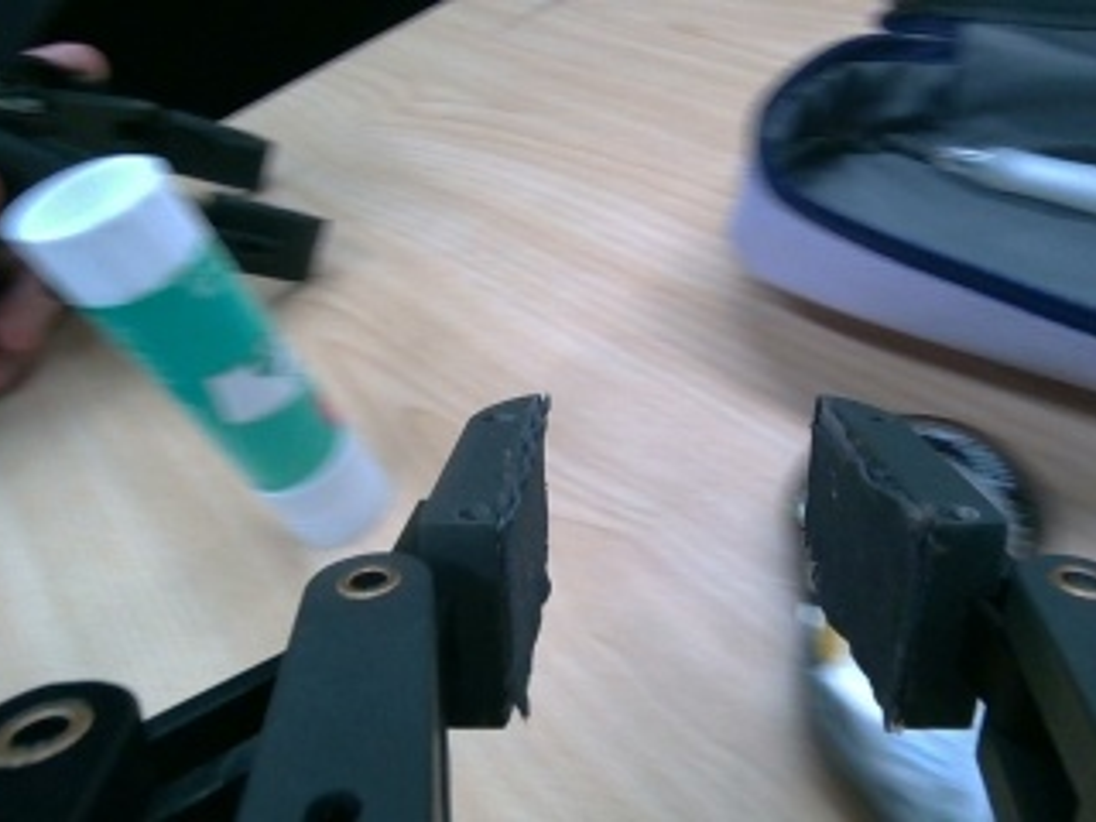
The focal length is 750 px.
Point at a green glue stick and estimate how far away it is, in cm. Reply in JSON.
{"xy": [114, 238], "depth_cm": 12.2}
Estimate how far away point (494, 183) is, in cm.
28.9
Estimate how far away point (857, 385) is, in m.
0.188
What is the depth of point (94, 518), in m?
0.211
